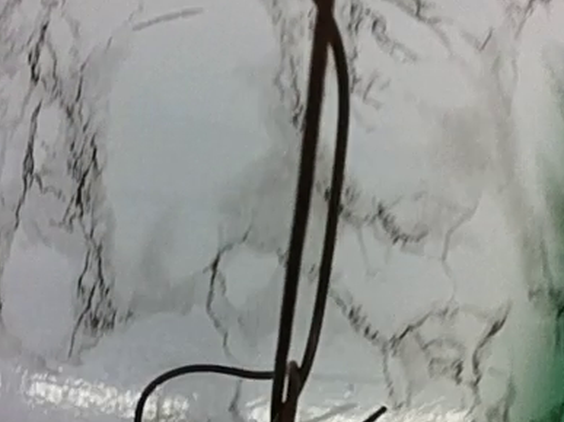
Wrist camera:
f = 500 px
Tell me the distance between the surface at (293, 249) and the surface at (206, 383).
about 4.9 centimetres
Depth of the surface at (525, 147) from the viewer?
about 18.6 centimetres
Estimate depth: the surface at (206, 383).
about 14.1 centimetres
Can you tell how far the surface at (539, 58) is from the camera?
about 20.5 centimetres
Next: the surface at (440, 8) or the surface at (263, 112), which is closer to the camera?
the surface at (263, 112)
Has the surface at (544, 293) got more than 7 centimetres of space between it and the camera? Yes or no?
yes
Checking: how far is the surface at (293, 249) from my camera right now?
about 15.5 centimetres
